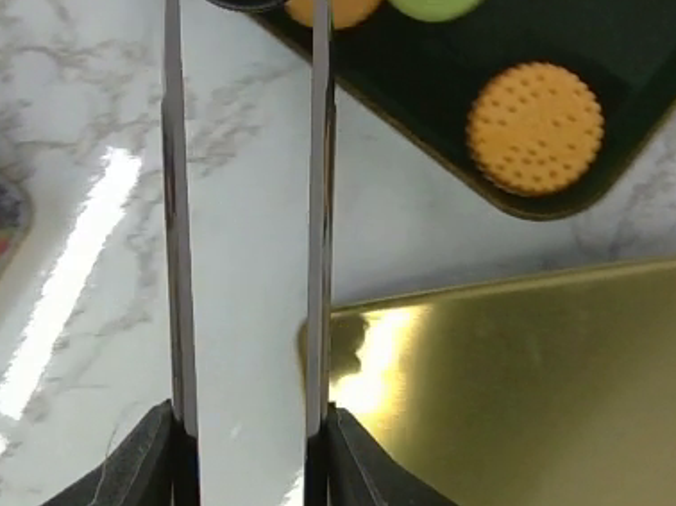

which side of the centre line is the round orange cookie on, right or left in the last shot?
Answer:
right
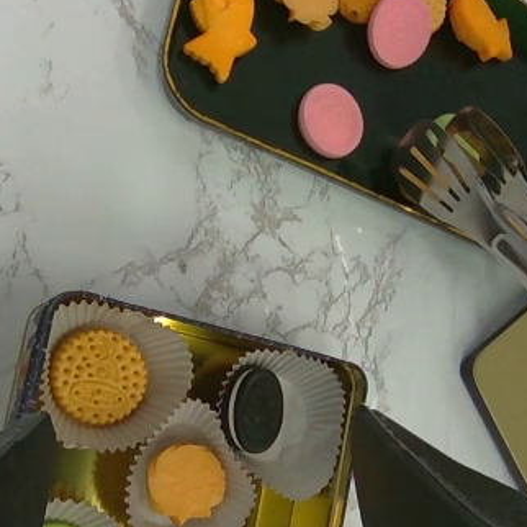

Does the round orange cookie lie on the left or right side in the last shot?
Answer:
left
